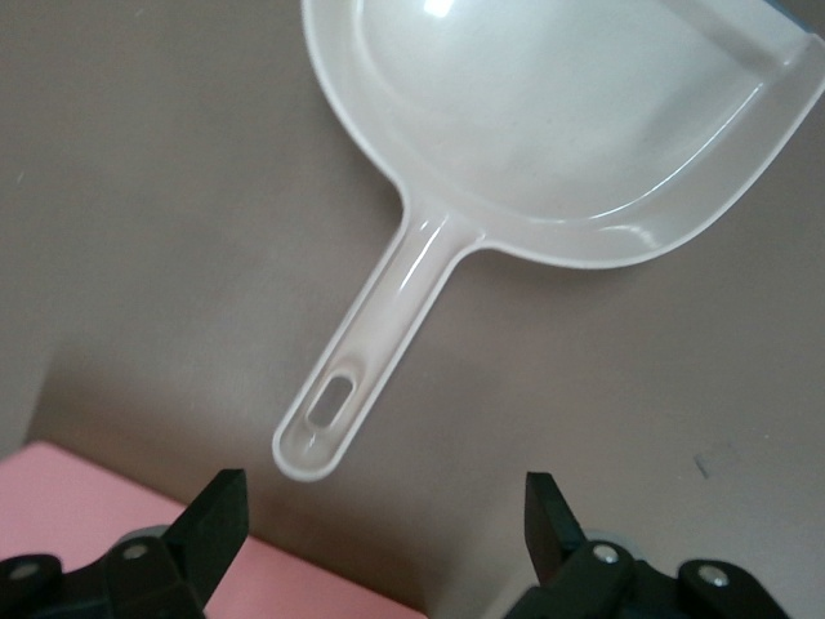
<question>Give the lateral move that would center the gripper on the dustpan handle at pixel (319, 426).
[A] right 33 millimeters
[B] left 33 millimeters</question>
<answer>B</answer>
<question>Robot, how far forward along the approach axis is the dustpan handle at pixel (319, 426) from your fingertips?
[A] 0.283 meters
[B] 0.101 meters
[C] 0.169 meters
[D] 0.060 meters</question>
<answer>D</answer>
